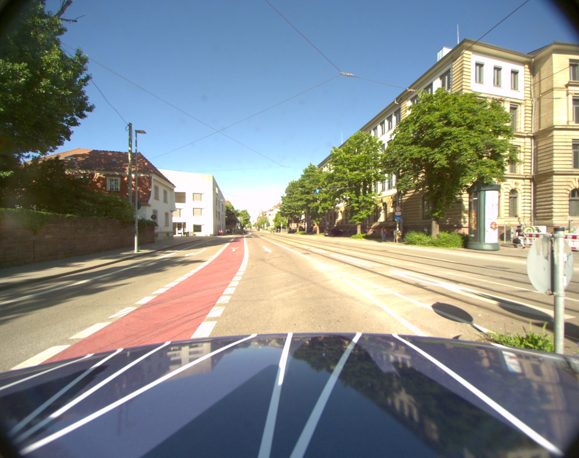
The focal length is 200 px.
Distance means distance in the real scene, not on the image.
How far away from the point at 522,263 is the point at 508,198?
1750cm

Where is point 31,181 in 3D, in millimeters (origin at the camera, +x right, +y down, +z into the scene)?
(-13976, -2669, 10967)

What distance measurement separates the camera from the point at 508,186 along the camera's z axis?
2138 centimetres

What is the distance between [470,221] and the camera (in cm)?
1424

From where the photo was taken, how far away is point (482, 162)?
1334 cm

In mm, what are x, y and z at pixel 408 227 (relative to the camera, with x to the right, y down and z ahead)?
(15442, -415, 26533)

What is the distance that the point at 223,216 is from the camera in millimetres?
65639

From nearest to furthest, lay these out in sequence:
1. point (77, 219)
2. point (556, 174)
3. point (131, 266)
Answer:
point (131, 266), point (77, 219), point (556, 174)

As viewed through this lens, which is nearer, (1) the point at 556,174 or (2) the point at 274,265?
(2) the point at 274,265

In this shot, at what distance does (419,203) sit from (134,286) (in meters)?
28.4

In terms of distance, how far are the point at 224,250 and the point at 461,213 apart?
22.8 m

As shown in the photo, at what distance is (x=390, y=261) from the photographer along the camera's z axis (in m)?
9.93

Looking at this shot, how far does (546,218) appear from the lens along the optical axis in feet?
68.1

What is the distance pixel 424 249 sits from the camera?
15.5 m

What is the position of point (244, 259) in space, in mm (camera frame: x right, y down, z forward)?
(-2641, 1589, 11656)

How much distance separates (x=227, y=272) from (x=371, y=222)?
103 feet

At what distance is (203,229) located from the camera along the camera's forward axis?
45.7m

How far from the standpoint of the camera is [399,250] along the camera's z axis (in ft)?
47.9

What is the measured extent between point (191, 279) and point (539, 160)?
33.9m

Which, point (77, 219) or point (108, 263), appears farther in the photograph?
point (77, 219)

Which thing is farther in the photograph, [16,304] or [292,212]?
[292,212]

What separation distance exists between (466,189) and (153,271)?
2183cm

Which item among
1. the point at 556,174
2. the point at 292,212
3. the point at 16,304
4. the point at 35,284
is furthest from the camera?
the point at 292,212
